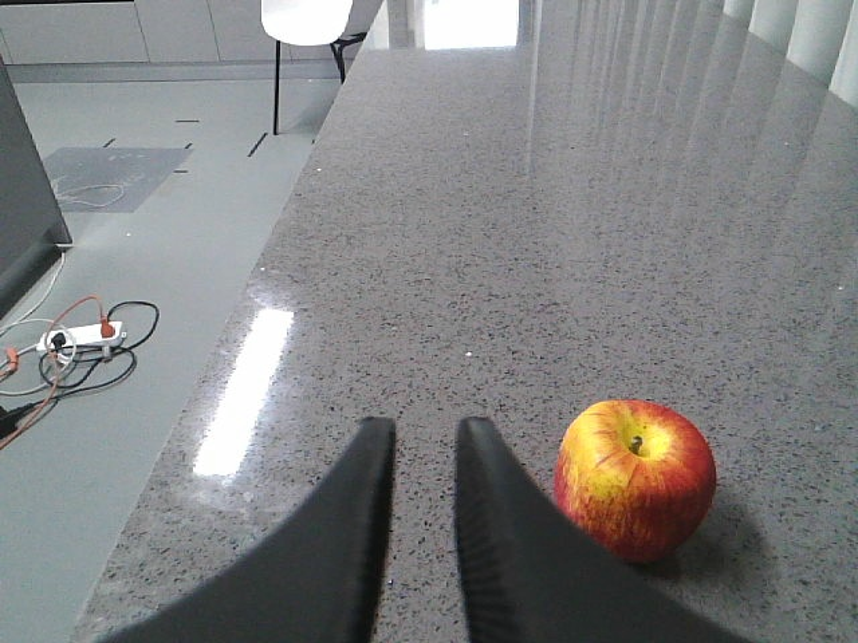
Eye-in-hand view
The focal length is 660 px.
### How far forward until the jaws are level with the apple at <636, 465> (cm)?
14.5 cm

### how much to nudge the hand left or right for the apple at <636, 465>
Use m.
0.094 m right

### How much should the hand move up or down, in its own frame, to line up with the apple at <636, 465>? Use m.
0.101 m down

